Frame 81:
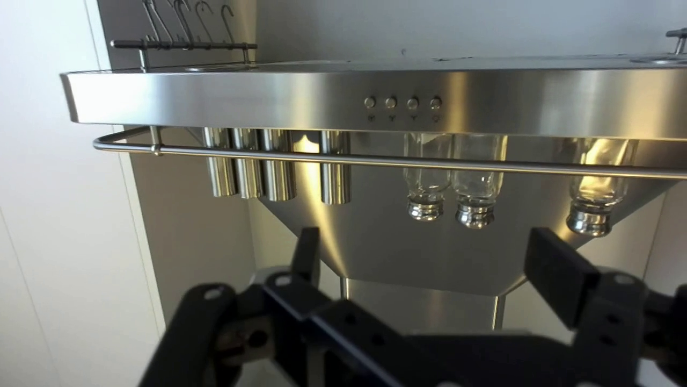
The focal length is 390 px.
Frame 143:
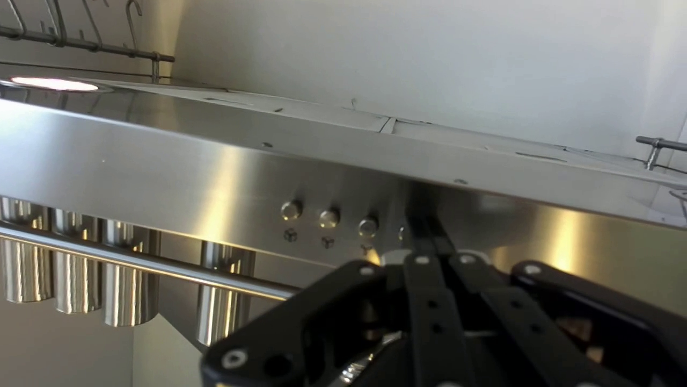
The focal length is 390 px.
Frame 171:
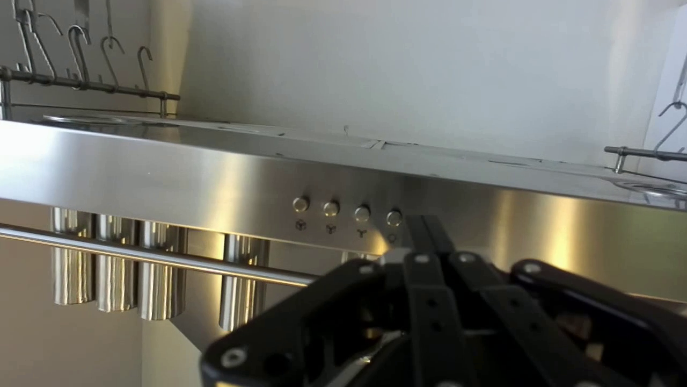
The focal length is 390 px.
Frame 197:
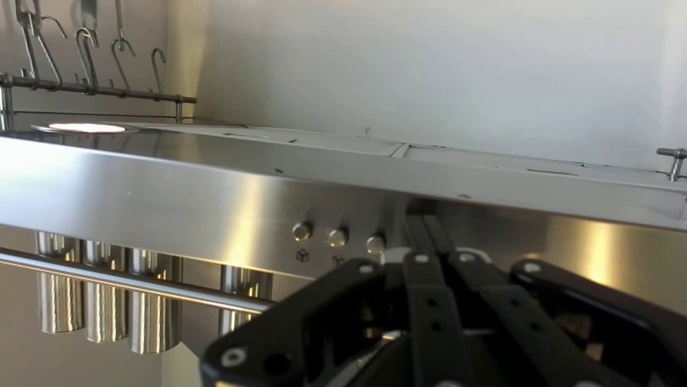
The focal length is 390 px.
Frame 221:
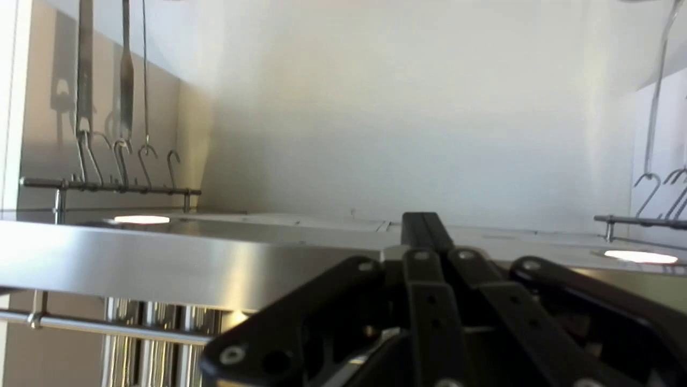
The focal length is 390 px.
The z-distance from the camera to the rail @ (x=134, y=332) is 12 inches.
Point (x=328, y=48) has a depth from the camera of 30 inches.
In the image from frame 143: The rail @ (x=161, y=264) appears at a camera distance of 8 inches.
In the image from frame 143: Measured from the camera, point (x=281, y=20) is 25 inches away.
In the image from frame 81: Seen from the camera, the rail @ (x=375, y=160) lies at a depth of 14 inches.
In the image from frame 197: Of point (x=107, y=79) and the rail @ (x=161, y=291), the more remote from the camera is point (x=107, y=79).
